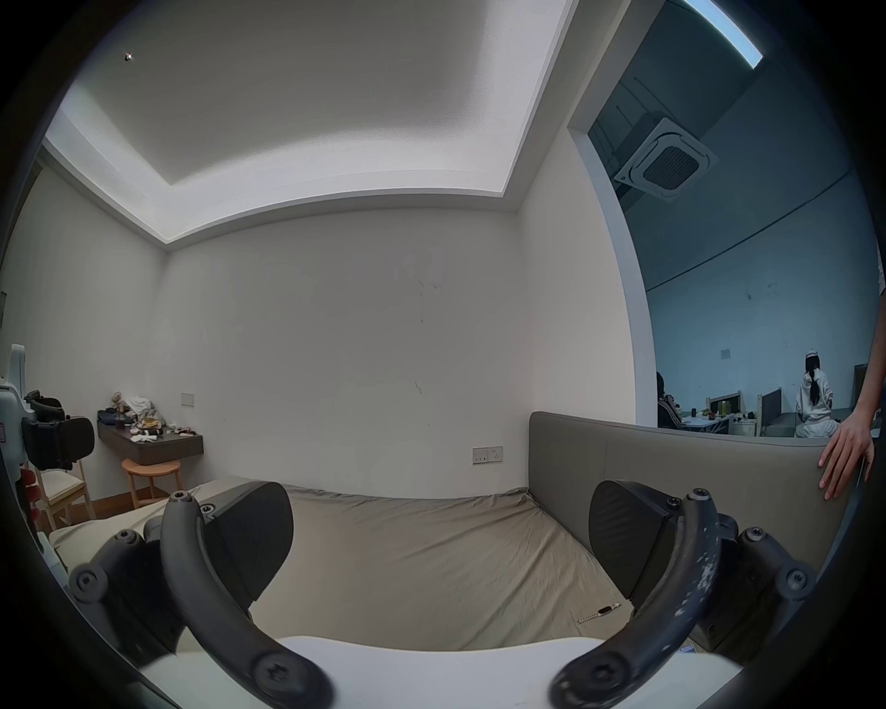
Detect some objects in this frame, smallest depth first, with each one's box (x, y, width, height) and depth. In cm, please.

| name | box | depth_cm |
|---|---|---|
| white wall socket | [473, 447, 16, 17] | 142.6 |
| white wall socket | [488, 446, 15, 17] | 143.1 |

